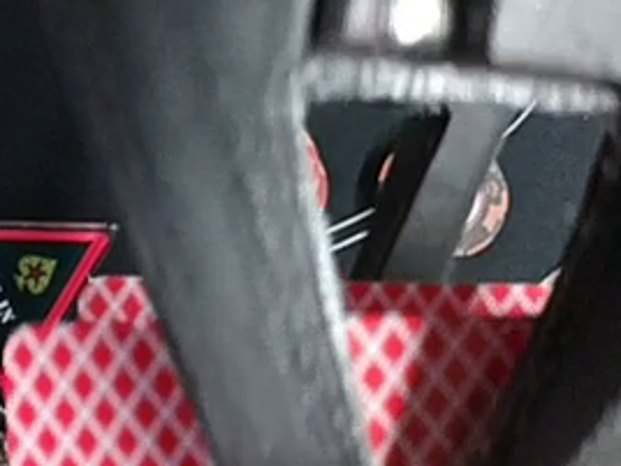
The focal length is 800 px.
[request] Find the distance between pixel 35,8 and the camera. Use millimeters. A rough figure will do. Format: JSON
[reply] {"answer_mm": 251}
[request] Is pixel 397,47 at less than 67 millimetres from the camera? Format: JSON
[reply] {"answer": true}
[request] Checking: how far is pixel 281,15 from pixel 133,358, in millimeters? A rough figure will do. Format: JSON
[reply] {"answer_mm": 41}
[request] how far away is pixel 82,177 from the camera in this shot
Use millimeters. A rough figure will do. Format: JSON
[reply] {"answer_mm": 247}
